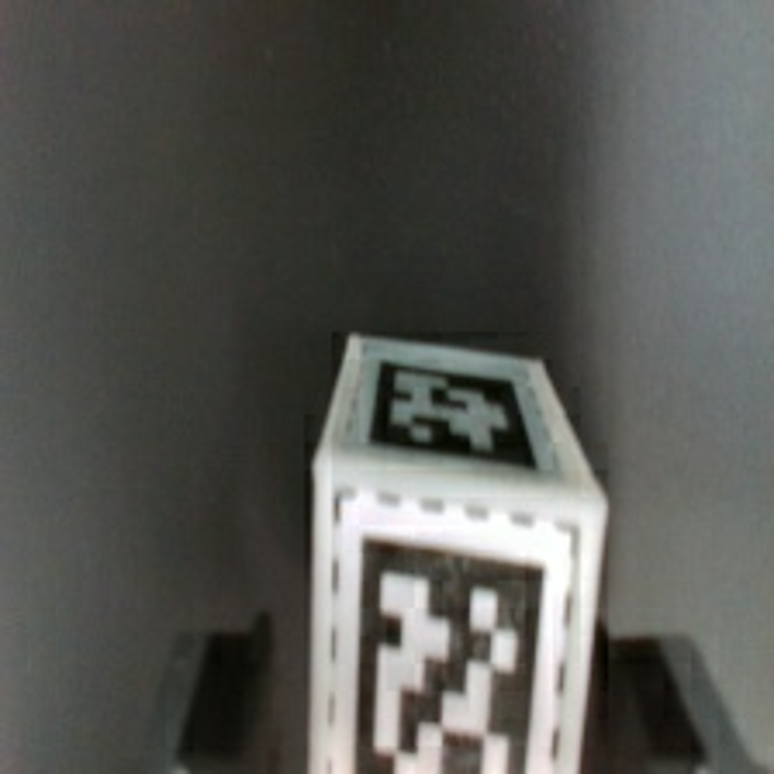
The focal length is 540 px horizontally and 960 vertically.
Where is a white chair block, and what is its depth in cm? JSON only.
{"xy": [457, 520], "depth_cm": 5.9}
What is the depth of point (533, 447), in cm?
6.6
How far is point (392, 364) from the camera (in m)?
0.081
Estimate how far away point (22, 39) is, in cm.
8.2
